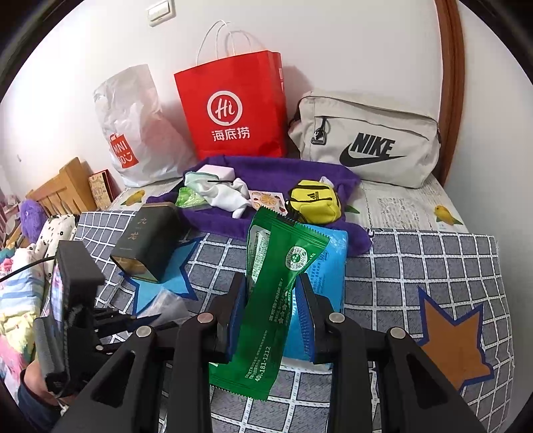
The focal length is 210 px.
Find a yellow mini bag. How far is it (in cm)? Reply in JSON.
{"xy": [313, 202], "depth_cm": 26.8}
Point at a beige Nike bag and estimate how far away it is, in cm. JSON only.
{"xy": [387, 142], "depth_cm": 33.9}
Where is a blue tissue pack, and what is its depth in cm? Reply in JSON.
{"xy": [326, 272], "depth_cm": 19.2}
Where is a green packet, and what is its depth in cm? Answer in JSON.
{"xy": [282, 248], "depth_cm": 12.5}
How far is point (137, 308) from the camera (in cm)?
23.8
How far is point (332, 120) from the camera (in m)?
0.367
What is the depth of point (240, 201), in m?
0.334
